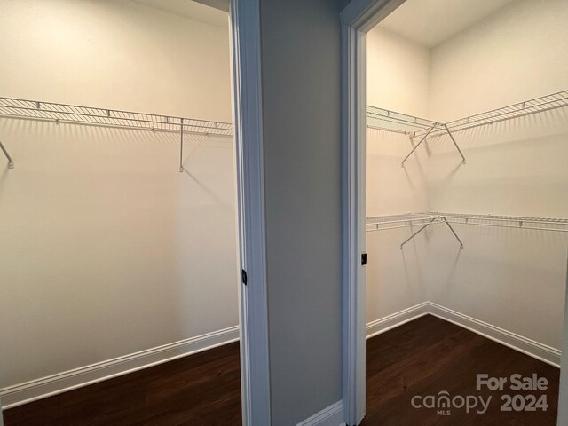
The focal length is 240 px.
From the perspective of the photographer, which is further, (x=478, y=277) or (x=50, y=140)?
(x=478, y=277)

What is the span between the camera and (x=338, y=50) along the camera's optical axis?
1.18 m

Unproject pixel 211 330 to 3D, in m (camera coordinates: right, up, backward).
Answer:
(-0.62, -1.00, -2.03)

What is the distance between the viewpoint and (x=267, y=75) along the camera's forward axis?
1.00m

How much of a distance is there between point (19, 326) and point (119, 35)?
1.98 m

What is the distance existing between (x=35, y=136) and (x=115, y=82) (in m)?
0.59

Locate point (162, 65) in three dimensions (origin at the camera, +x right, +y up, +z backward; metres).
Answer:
(-0.90, 1.10, -1.76)

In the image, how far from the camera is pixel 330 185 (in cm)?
120

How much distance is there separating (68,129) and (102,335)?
140 centimetres

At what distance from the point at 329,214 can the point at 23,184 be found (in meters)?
1.83

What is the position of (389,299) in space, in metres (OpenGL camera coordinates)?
(0.99, -0.81, -2.23)

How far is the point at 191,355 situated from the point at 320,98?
2.10 meters

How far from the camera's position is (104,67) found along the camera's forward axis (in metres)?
1.60

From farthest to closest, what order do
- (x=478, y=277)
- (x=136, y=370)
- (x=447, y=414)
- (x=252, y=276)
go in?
1. (x=478, y=277)
2. (x=136, y=370)
3. (x=447, y=414)
4. (x=252, y=276)

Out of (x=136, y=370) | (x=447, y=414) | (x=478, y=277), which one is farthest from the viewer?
(x=478, y=277)

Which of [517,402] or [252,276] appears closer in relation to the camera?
[252,276]

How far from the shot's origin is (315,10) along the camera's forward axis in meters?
1.10

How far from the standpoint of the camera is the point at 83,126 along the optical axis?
157 cm

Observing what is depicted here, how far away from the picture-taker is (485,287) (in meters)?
2.07

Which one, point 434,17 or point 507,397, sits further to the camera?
point 434,17

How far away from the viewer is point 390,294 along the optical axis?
2232mm

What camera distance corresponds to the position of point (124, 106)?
5.48 feet

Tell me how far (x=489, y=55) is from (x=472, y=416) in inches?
102
